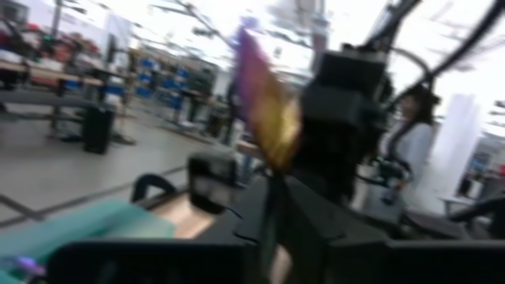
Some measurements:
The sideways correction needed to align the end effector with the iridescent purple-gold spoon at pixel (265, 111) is 0.6 centimeters left.
